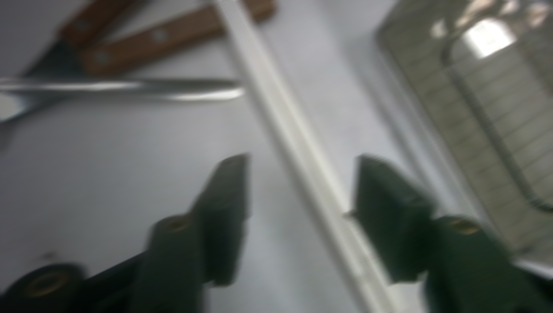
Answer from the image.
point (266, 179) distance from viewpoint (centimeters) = 14
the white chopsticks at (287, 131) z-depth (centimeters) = 15
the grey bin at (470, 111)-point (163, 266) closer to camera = point (163, 266)
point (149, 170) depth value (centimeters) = 14
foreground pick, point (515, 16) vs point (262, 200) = point (515, 16)
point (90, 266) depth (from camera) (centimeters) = 13
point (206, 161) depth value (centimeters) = 14
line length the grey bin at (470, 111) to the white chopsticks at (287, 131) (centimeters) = 9
